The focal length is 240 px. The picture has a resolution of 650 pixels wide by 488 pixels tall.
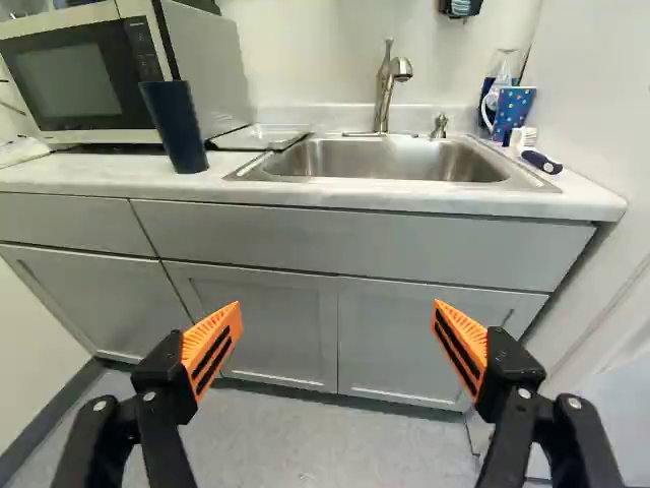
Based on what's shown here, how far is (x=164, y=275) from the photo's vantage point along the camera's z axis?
0.573 metres

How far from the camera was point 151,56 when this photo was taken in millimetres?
481

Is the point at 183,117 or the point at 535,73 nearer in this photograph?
the point at 183,117

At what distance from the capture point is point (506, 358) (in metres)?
0.113

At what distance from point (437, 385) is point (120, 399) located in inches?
42.36

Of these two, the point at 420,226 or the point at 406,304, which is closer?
the point at 420,226

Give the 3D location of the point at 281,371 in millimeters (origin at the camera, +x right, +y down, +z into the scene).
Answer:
(-173, 382, 774)

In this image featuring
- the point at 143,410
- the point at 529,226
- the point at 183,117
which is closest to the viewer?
the point at 143,410

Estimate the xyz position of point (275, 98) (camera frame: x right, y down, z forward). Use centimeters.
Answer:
(-21.4, -56.2, 85.5)

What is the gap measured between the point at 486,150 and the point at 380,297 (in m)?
0.460

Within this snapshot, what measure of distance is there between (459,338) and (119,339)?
3.355 ft

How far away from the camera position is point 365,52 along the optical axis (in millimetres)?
748

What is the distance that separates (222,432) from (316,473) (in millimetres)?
317

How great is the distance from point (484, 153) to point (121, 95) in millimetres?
878

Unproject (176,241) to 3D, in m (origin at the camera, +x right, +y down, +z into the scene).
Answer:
(-0.345, -0.027, 0.516)

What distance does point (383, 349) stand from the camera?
0.632 metres

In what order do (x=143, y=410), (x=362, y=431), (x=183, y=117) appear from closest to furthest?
(x=143, y=410)
(x=183, y=117)
(x=362, y=431)

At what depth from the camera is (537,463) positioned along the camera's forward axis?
1.530 ft

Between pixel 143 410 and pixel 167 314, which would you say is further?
pixel 167 314

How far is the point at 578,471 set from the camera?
0.252ft

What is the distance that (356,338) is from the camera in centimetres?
62.0

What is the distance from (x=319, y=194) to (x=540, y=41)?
0.744 m

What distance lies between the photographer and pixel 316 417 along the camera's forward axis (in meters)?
0.785
